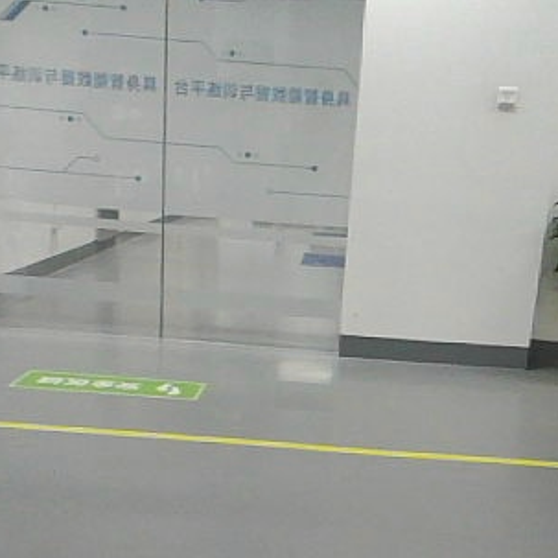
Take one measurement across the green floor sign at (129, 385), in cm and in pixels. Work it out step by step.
Physical size: about 77.7 cm
Endpoints: (18, 378), (203, 391)
Apparent size = sqrt((203 - 18)^2 + (391 - 378)^2) = 185 px
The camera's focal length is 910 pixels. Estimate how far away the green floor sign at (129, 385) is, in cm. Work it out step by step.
Distance from the camera = focal length * physical size / apparent size = 910 * 77.7 / 185 = 382.2 cm
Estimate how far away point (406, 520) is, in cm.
263.6
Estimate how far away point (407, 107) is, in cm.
437.5
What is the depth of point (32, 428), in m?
3.198
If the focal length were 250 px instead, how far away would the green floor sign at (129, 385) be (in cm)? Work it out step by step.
Distance from the camera = focal length * physical size / apparent size = 250 * 77.7 / 185 = 105.0 cm
